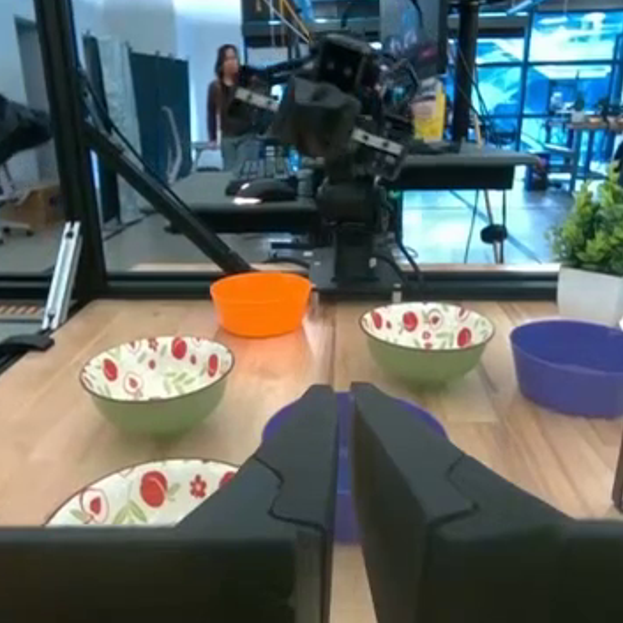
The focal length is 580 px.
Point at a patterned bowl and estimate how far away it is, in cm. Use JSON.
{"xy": [156, 382], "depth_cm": 48.9}
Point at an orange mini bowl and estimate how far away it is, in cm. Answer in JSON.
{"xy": [272, 313], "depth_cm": 62.1}
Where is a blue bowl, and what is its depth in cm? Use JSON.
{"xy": [579, 390], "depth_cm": 45.2}
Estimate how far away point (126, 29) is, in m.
4.079
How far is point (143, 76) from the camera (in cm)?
401.0
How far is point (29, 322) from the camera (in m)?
0.740
